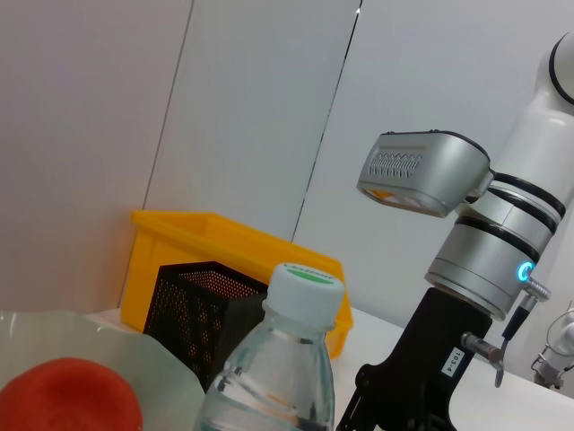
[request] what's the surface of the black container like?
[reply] mesh with lots of tiny holes
[request] What is the true 3D distance from point (369,230) to point (119,358)?
[reply] approximately 576 mm
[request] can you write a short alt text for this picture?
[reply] a robot arm reaches down over a white table with various objects on it, in front of pale wall panels.
[request] The bottle at (292,367) from the black pen holder at (201,300), distance?
[reply] approximately 196 mm
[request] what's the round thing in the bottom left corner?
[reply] something red and rounded, maybe a tomato or a toy one
[request] Need to know how much deeper point (369,230) is than the bottle at (292,367).
[reply] approximately 689 mm
